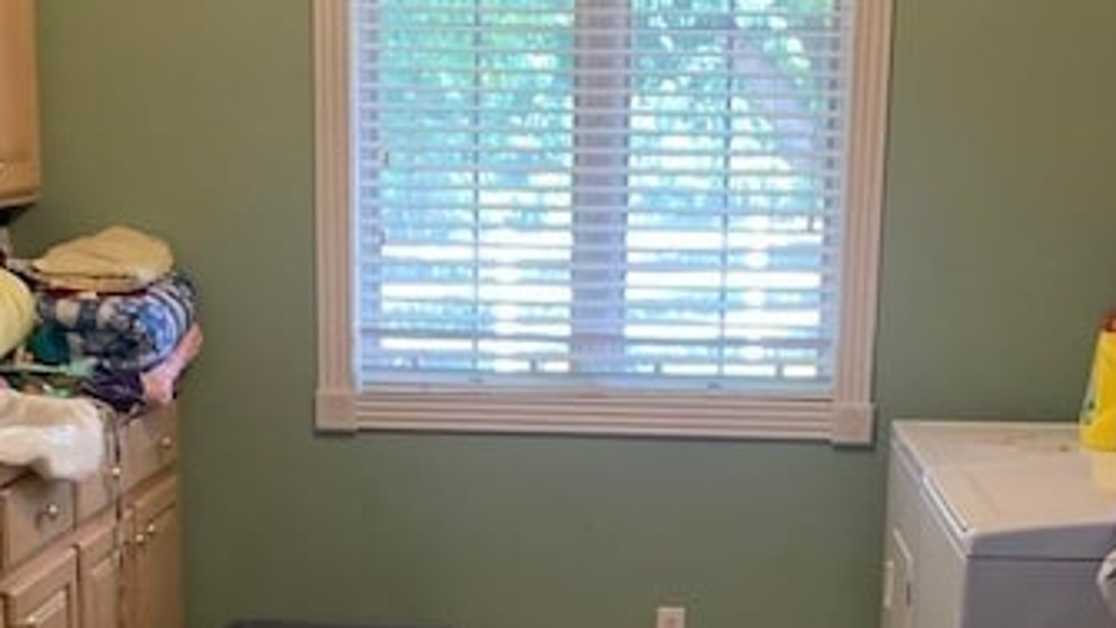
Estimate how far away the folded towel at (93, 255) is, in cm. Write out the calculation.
Edges: (37, 284), (168, 244)
Real size ≈ 30.4 cm
Size in pixels = √((168 - 37)² + (284 - 244)²) = 137 px
Focal length ≈ 2010 px
Depth = focal length × real size / size in pixels = 2010 × 30.4 / 137 = 446.0 cm
